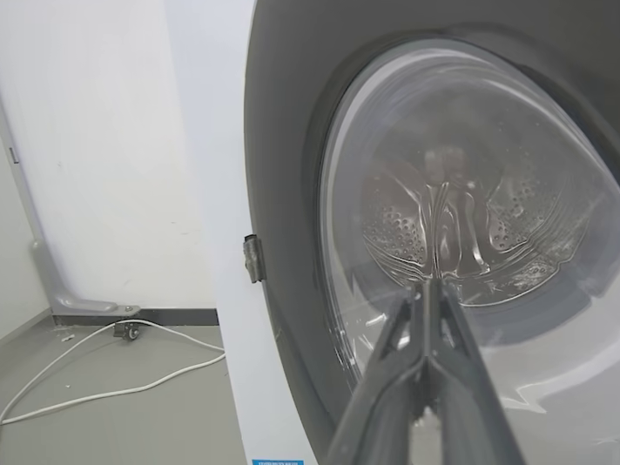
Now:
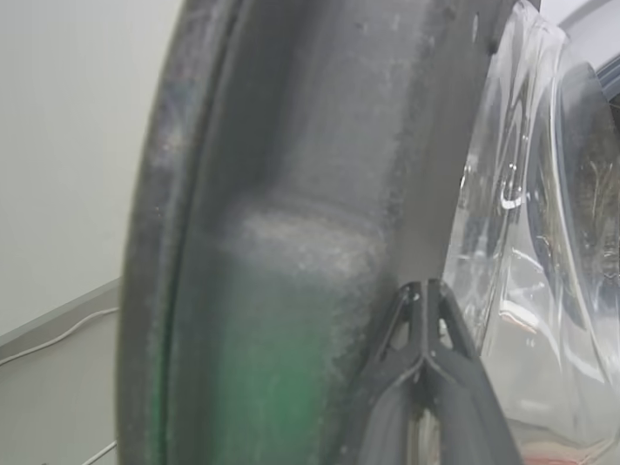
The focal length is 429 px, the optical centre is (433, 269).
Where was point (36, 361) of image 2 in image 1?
out of view
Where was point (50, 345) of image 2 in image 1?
out of view
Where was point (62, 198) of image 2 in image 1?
out of view
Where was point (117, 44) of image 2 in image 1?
out of view
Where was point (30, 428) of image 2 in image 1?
out of view
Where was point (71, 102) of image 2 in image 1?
out of view
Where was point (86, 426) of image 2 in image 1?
out of view
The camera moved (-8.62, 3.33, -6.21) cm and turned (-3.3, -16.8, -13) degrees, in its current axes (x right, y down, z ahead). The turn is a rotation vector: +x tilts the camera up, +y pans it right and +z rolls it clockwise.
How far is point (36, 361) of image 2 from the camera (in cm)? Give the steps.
Same point in image 1: out of view, so can't triangulate
Estimated depth ≈ 83.6 cm
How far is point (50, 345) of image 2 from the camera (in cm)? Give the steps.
Same point in image 1: out of view, so can't triangulate
Estimated depth ≈ 88.1 cm
